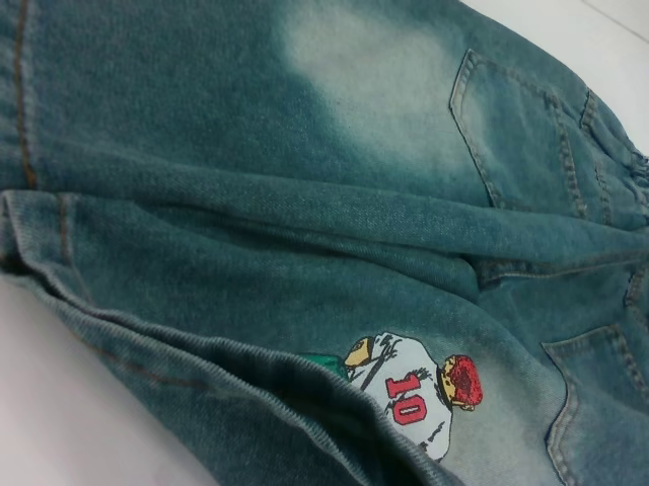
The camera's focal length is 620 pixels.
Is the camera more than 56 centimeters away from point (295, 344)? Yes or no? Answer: No
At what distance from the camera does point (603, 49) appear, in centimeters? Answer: 59.4
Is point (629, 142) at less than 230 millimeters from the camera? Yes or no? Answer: No
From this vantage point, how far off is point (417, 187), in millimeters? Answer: 313
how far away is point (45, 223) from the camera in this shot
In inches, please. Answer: 6.8
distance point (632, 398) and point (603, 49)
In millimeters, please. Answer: 366
